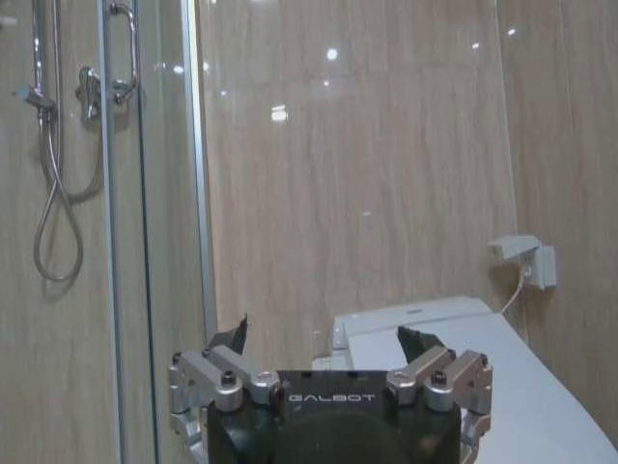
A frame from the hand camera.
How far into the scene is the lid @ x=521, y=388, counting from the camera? About 600mm
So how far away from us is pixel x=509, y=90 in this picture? About 1112mm
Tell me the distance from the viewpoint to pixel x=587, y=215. About 836mm
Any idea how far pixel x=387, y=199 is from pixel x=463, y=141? About 319mm
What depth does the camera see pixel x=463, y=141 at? About 1098mm
